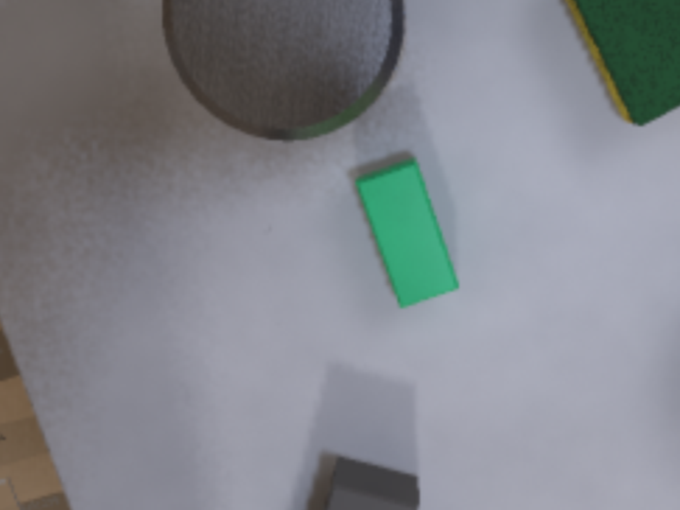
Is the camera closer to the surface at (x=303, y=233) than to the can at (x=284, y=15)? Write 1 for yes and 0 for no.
0
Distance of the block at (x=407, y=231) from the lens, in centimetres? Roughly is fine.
41 centimetres or so.
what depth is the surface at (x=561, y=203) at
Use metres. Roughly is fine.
Approximately 0.43 metres.
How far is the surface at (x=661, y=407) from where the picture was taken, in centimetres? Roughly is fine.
The camera is 44 centimetres from the surface at (x=661, y=407).
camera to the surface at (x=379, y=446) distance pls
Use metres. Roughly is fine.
Approximately 0.45 metres.
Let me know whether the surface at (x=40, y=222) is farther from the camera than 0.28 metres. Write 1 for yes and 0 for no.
1
